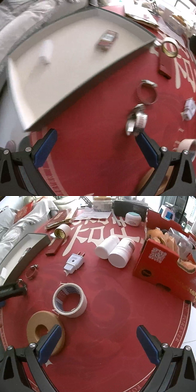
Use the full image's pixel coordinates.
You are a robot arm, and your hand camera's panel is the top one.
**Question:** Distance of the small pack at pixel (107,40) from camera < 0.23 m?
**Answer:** yes

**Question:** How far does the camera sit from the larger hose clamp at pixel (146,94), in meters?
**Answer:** 0.128 m

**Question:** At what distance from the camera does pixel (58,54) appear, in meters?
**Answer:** 0.145 m

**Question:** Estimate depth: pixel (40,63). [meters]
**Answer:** 0.139 m

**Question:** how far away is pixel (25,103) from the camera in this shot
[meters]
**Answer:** 0.119 m

